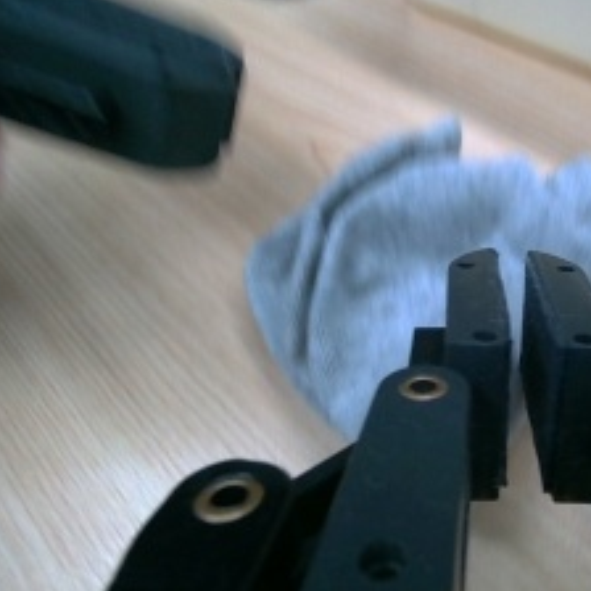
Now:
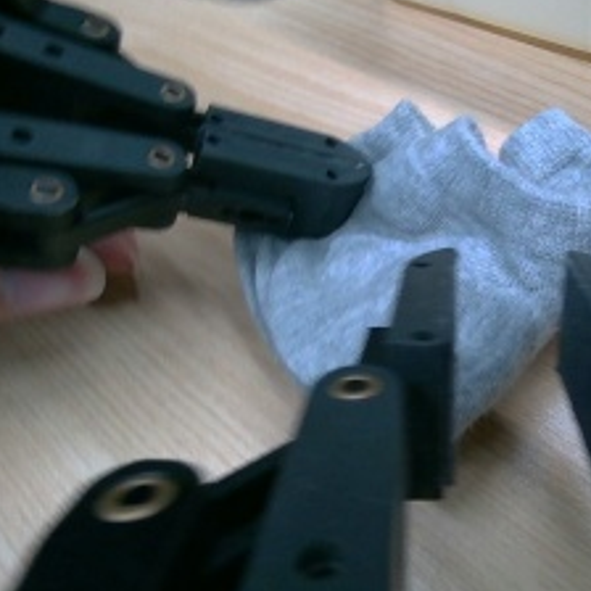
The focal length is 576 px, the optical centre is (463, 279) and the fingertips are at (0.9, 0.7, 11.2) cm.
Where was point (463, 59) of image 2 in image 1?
[481, 75]
